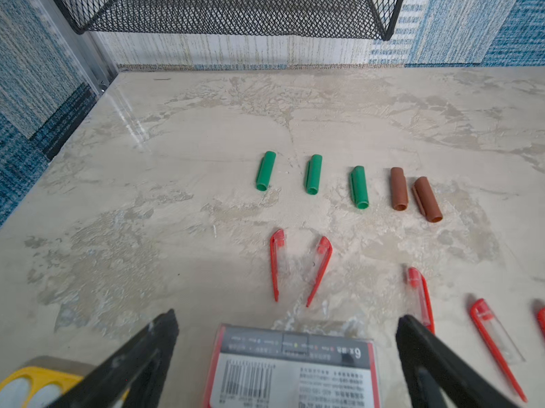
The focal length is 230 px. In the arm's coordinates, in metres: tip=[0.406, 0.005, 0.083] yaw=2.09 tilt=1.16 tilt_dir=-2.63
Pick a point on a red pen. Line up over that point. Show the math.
Red pen: pixel (504, 350)
Going straight down, the gripper lands at: (287, 347)
Offset right in the image ≈ 0.138 m
Offset up in the image ≈ 0.000 m
Image right, in the arm's axes = (cos(yaw), sin(yaw)) = (cos(2.09), sin(2.09)) = (-0.496, 0.868)
Image up, in the arm's axes = (-sin(yaw), cos(yaw)) = (-0.868, -0.496)
Move = offset right * image right + offset up * image up = 0.138 * (-0.496, 0.868) + 0.000 * (-0.868, -0.496) = (-0.068, 0.120) m
Target = tip + move = (0.406, 0.005) + (-0.068, 0.120) = (0.338, 0.125) m
Distance to move = sqrt((-0.068)^2 + 0.120^2) = 0.138 m
Lined up to begin with (within 0.02 m)? 0.138 >= 0.02, so no
